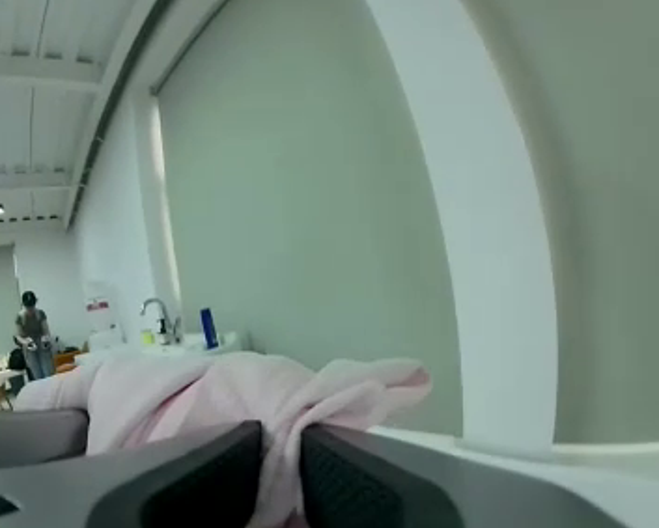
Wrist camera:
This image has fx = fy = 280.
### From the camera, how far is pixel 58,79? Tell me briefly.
Looking through the camera, pixel 58,79 is about 1266 mm away.

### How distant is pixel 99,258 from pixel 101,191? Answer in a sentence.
A string stretched from pixel 101,191 to pixel 99,258 would measure 753 mm.

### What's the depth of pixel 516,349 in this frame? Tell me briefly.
The range from the camera to pixel 516,349 is 549 mm.

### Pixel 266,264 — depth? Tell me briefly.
The image puts pixel 266,264 at a depth of 1147 mm.

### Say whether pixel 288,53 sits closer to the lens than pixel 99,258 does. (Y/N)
Y.

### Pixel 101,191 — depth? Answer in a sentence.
Seen from the camera, pixel 101,191 lies at a depth of 2215 mm.

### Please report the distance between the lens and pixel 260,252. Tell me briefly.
Pixel 260,252 sits 1163 mm from the camera.

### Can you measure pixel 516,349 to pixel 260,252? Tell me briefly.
distance from pixel 516,349 to pixel 260,252 is roughly 948 mm

